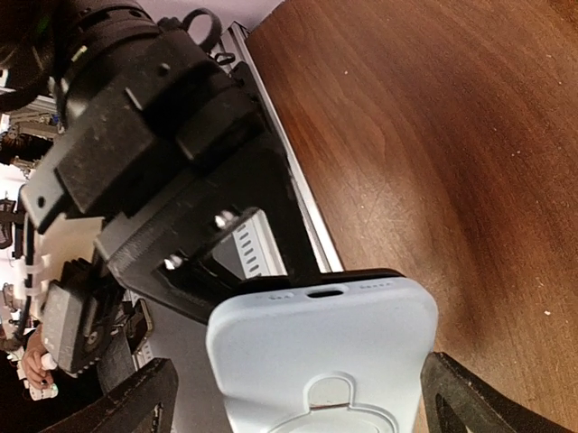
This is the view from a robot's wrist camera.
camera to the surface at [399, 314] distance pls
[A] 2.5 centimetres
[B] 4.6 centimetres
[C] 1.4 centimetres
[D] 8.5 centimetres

[D] 8.5 centimetres

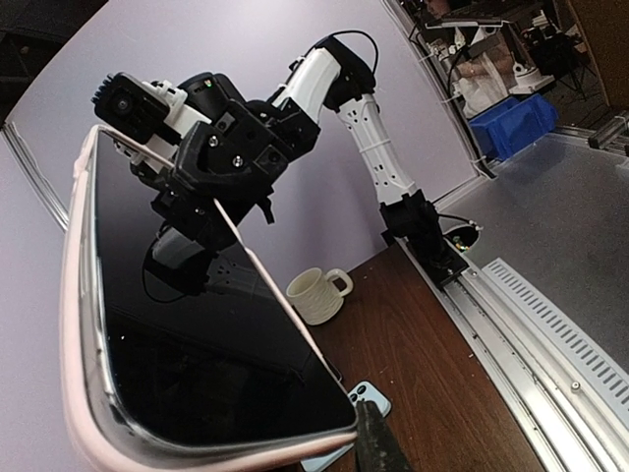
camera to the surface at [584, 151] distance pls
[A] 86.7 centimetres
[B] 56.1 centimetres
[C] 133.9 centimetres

[B] 56.1 centimetres

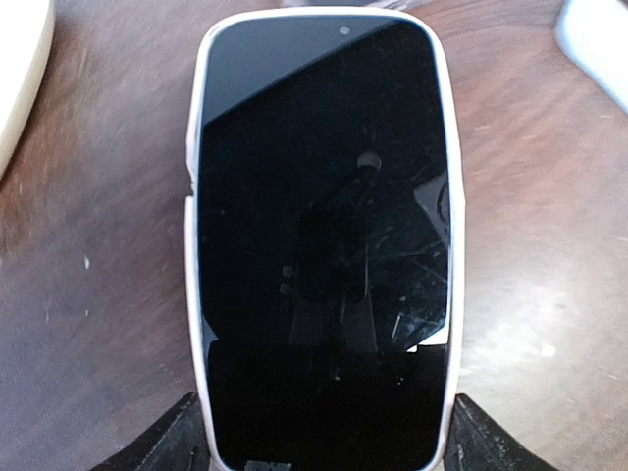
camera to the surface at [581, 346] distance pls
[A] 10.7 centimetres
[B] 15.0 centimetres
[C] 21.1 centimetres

[A] 10.7 centimetres

